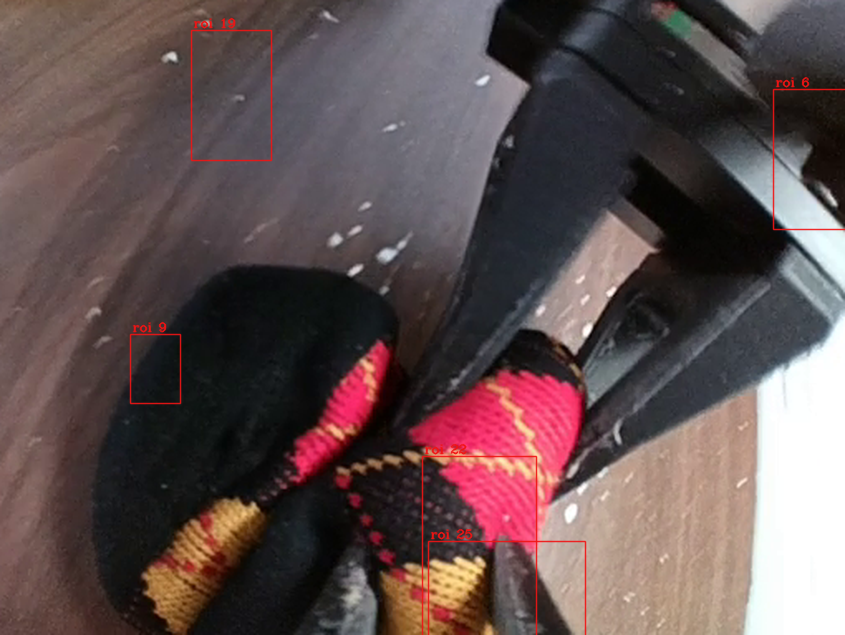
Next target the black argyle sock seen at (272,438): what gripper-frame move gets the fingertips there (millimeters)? left 29 mm, up 20 mm, forward 12 mm
